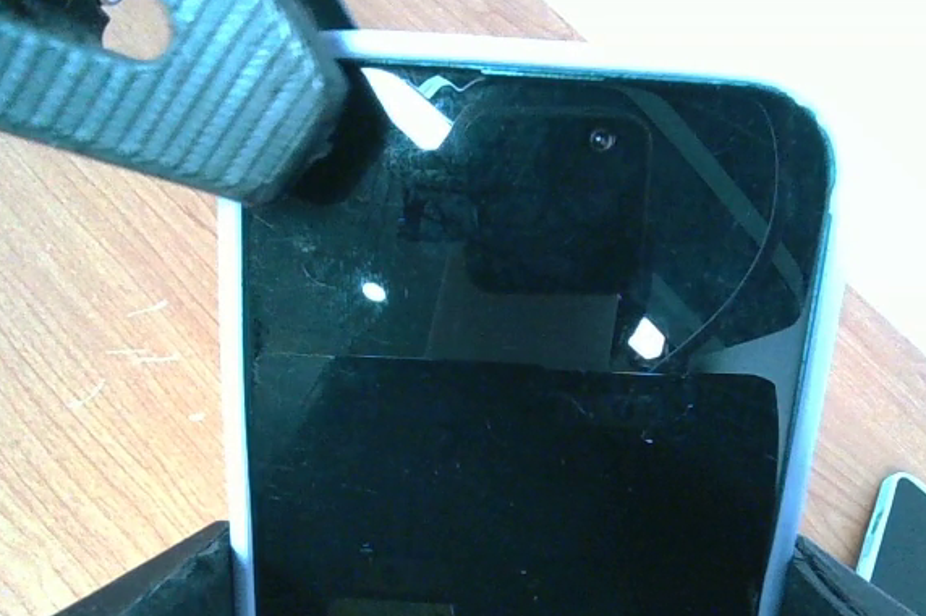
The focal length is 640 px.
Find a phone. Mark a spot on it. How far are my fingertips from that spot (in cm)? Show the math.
Where the fingertips would meet: pixel (509, 556), depth ≈ 9.6 cm
Phone: pixel (526, 337), depth ≈ 7.9 cm
Forward = object depth − fingertip depth = 7.9 − 9.6 = -1.7 cm
Right of the fingertips ≈ 0.2 cm
Down from the fingertips ≈ -3.3 cm
Total distance = √(forward² + right² + down²) = √((-1.7)² + 0.2² + (-3.3)²) = 3.7 cm
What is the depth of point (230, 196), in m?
0.065
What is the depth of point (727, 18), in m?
0.480
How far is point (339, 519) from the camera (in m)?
0.084
